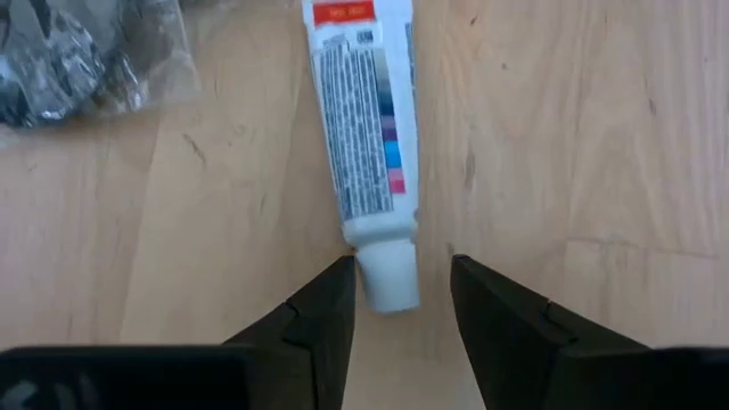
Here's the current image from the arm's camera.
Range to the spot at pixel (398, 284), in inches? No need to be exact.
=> Approx. 4 in
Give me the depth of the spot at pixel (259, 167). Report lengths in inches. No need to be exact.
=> Approx. 5 in
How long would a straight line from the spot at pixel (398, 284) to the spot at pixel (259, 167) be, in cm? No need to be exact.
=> Approx. 6 cm
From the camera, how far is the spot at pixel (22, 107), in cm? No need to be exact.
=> Approx. 13 cm
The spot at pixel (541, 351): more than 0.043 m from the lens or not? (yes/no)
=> Yes
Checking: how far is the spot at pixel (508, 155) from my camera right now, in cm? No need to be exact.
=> Approx. 12 cm
